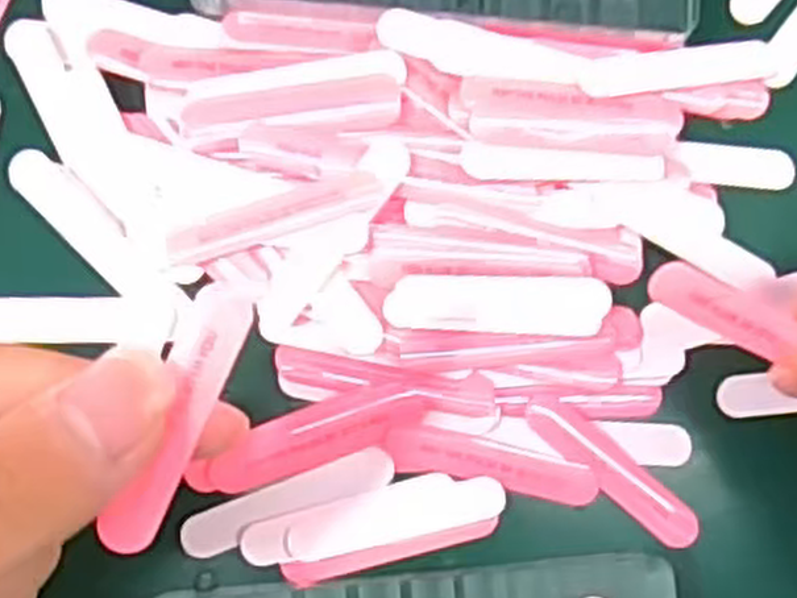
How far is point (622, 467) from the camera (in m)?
0.240
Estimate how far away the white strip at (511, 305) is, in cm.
24.0
